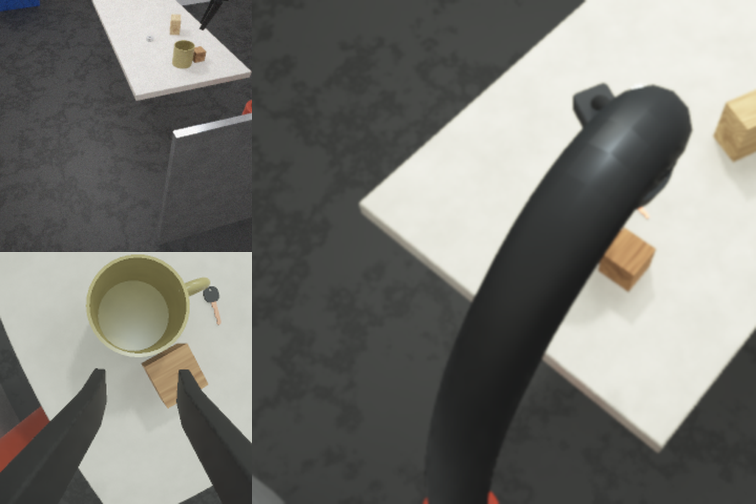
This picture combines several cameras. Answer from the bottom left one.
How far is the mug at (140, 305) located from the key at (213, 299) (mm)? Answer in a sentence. The Euclidean distance from the mug at (140, 305) to the key at (213, 299) measures 89 mm.
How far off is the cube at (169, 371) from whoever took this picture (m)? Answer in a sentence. The cube at (169, 371) appears at a camera distance of 0.254 m.
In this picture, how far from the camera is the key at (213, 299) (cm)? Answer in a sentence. The key at (213, 299) appears at a camera distance of 28.9 cm.
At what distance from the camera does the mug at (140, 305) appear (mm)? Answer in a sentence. In camera coordinates, the mug at (140, 305) has a depth of 288 mm.
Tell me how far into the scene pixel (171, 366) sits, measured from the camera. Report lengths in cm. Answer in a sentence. The range from the camera to pixel (171, 366) is 25.3 cm.
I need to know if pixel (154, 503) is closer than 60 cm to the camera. yes
